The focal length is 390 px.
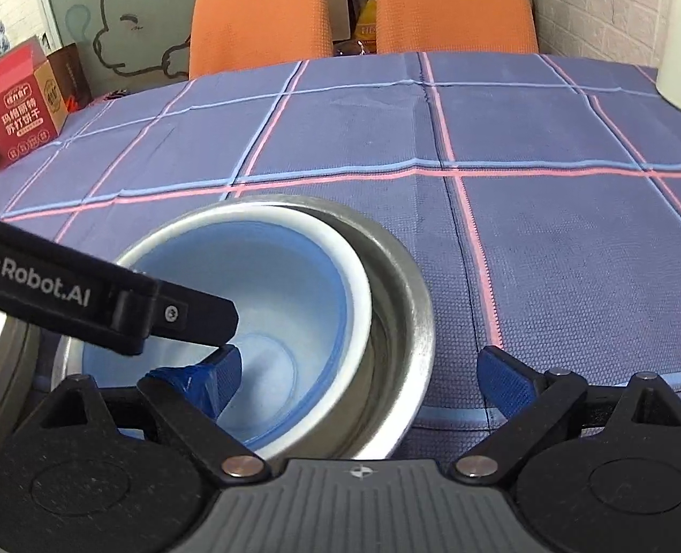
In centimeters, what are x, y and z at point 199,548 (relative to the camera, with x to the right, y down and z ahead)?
(-1.8, 3.4, 3.9)

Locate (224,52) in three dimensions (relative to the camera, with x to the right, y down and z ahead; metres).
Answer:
(-0.281, -0.519, 0.802)

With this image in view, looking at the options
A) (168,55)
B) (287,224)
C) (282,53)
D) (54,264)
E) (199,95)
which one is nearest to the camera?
(54,264)

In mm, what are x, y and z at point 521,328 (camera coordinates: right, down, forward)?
(78, 23, 160)

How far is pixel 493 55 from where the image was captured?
403mm

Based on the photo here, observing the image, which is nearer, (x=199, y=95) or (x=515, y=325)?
(x=515, y=325)

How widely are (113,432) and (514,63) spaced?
48.5cm

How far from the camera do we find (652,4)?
39.6cm

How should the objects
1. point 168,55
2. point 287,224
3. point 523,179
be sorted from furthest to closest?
point 168,55, point 523,179, point 287,224

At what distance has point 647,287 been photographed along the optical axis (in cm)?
15.9

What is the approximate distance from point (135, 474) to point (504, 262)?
0.180 meters

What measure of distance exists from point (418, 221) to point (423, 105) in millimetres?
158

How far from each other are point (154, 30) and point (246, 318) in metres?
1.583

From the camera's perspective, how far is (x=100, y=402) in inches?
2.78

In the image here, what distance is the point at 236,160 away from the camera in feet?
0.965

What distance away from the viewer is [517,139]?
0.865 feet

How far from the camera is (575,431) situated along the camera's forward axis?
0.078m

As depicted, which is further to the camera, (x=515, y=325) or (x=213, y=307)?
(x=515, y=325)

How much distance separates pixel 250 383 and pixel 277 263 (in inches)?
2.03

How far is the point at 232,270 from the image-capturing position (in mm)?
170

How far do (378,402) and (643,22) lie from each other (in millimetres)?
784

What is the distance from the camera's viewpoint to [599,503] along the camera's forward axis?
0.041 meters

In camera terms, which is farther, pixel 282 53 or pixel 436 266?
pixel 282 53
